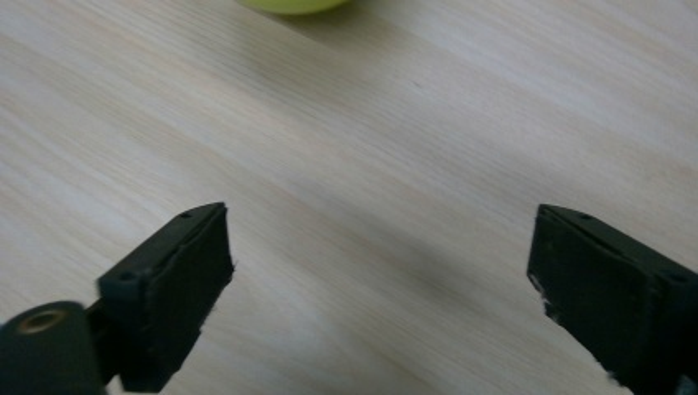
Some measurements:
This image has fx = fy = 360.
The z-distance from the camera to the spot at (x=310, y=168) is 15 cm.
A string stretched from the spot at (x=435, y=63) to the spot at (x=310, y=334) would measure 12 cm.
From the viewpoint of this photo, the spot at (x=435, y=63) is 14 cm away.
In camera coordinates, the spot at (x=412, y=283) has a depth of 14 cm.
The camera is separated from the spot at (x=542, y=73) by 14 cm.
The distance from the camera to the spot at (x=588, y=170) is 14 cm.
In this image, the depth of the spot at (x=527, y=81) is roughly 14 cm.
